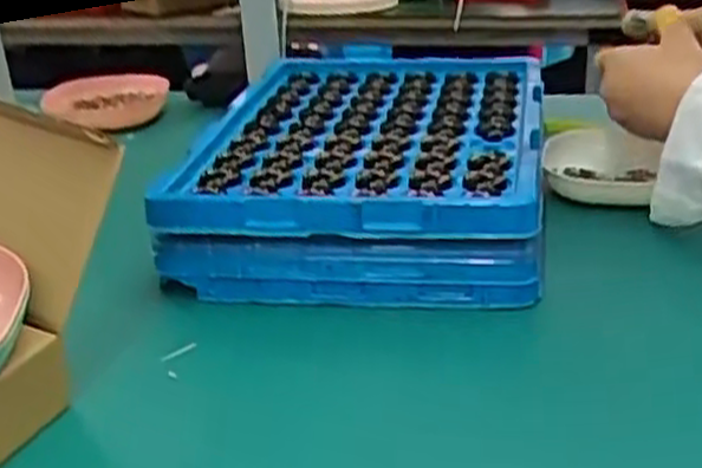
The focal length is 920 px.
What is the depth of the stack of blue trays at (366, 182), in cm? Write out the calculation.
Endpoints: (143, 200), (543, 197)
Physical size ~ 34.8 cm
Size in pixels = sqrt((543 - 143)**2 + (200 - 197)**2) = 400 px
Depth = focal length * physical size / size in pixels = 920 * 34.8 / 400 = 80.0 cm
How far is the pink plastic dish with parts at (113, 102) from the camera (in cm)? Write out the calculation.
Endpoints: (40, 102), (166, 102)
Physical size ~ 15.1 cm
Size in pixels = 166 - 40 = 126 px
Depth = focal length * physical size / size in pixels = 920 * 15.1 / 126 = 110.3 cm
